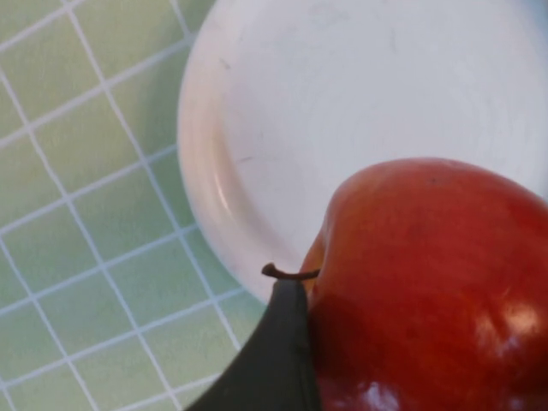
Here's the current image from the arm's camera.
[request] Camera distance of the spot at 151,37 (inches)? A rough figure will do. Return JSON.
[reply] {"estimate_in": 10}
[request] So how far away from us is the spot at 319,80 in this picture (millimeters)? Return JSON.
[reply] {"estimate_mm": 233}
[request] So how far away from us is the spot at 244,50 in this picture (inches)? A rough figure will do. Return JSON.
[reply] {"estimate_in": 9}
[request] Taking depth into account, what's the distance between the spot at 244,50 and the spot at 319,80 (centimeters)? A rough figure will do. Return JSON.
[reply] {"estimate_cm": 4}
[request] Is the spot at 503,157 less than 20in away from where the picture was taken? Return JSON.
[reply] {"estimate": true}
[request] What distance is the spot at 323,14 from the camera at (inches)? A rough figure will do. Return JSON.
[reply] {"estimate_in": 9}
